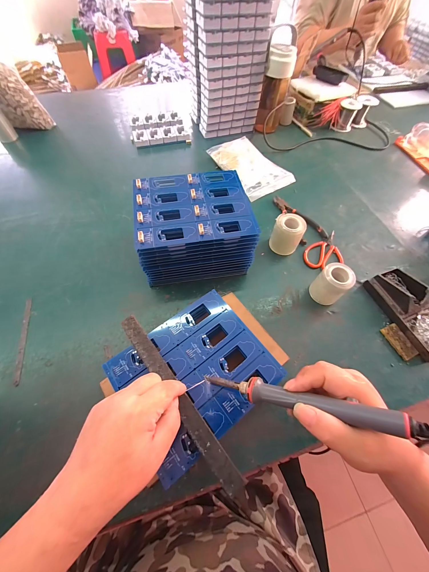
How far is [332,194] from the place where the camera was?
0.57 meters

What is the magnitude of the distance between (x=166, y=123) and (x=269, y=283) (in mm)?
620

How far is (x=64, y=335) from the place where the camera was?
36.9 centimetres

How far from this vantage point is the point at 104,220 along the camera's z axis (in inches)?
19.24

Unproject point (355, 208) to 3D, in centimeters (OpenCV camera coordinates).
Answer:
(34.4, -18.9, 53.4)

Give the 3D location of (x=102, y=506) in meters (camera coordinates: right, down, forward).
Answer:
(-0.086, 0.170, 0.169)

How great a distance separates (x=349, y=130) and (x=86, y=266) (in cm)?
89.6

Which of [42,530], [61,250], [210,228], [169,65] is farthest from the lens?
[169,65]

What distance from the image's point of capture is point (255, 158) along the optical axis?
0.58 meters

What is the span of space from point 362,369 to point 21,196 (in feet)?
2.63

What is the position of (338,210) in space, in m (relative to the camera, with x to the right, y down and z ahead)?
(0.303, -0.185, 0.535)

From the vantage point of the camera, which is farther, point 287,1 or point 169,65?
point 169,65

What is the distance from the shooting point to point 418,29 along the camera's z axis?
112.4 centimetres

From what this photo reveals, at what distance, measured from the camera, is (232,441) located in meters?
0.29

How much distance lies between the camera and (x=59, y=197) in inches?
20.72

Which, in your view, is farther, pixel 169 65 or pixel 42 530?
pixel 169 65

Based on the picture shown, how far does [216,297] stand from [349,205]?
1.446 ft

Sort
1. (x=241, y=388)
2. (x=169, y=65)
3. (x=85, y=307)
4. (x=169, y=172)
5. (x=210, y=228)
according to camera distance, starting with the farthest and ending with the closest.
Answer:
(x=169, y=65) → (x=169, y=172) → (x=85, y=307) → (x=210, y=228) → (x=241, y=388)

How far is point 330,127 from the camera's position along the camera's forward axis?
69.6 cm

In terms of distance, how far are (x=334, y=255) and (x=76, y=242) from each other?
1.779 feet

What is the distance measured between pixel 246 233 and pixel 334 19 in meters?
1.25

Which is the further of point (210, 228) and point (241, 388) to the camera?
point (210, 228)

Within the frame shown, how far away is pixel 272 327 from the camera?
38.5 centimetres
